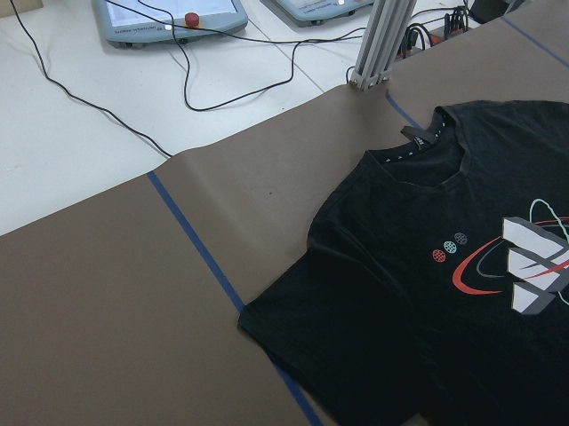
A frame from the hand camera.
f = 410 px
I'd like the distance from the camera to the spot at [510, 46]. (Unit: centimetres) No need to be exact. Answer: Maybe 82 cm.
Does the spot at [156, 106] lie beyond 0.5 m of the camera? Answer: Yes.
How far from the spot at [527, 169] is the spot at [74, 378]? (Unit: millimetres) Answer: That's roughly 671 mm.
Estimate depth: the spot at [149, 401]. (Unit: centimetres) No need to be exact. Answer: It's roughly 41 cm from the lens.
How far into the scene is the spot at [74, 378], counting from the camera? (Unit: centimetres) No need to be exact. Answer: Its depth is about 42 cm.
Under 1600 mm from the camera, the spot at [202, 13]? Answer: Yes.
